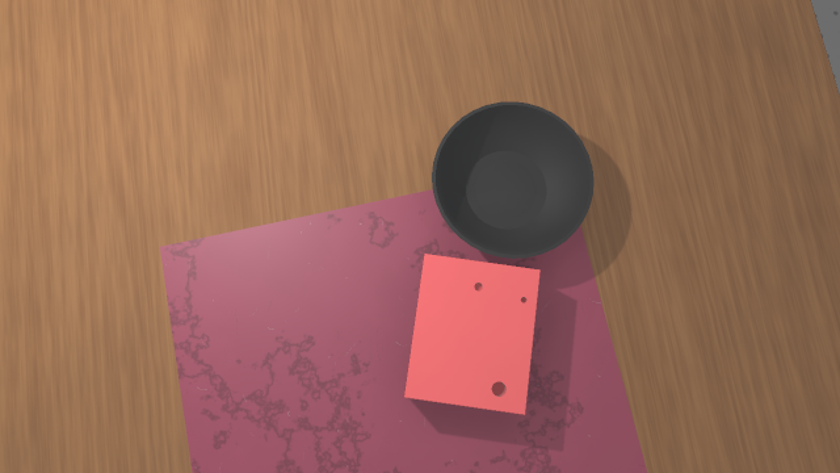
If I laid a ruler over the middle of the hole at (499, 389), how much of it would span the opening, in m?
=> 0.01 metres
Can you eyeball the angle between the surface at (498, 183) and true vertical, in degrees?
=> 90°
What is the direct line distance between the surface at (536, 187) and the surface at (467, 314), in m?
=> 0.14 metres
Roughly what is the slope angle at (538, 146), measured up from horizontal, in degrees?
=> 44°
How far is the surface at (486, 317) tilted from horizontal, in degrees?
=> 0°
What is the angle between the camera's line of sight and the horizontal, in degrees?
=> 80°
